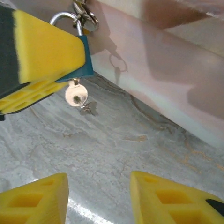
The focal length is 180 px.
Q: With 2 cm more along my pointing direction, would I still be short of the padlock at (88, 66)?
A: Yes.
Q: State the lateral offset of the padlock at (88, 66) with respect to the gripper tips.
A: Laterally, the padlock at (88, 66) lies away from the gripper tips by 0.6 cm left.
